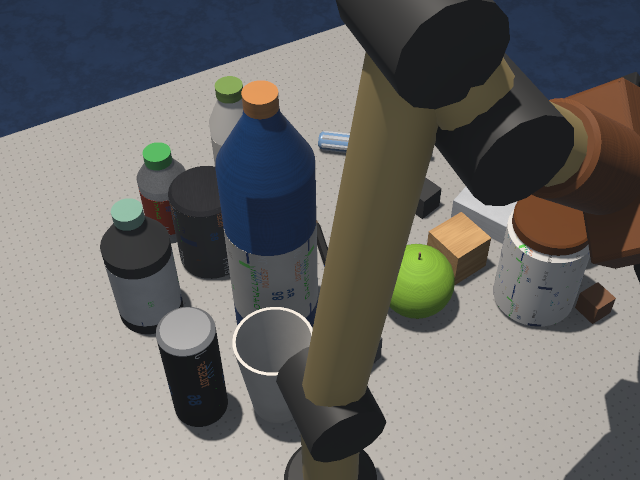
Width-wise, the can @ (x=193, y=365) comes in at 0.050 metres.
